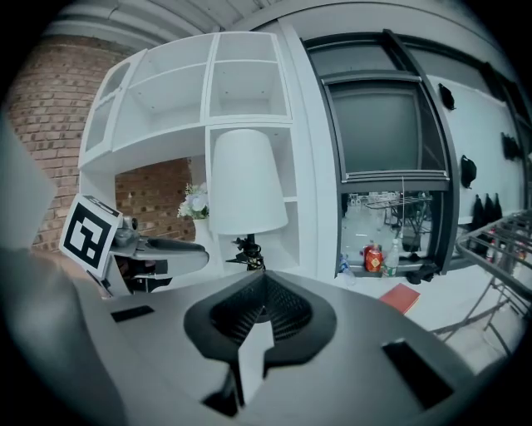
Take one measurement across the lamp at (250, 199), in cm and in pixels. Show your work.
Physical span ≈ 12.3 cm
Endpoints: (210, 199), (283, 199)
Span in pixels = 283 - 210 = 73 px
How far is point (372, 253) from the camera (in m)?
0.706
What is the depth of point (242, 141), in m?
0.187
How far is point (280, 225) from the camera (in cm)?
20.3
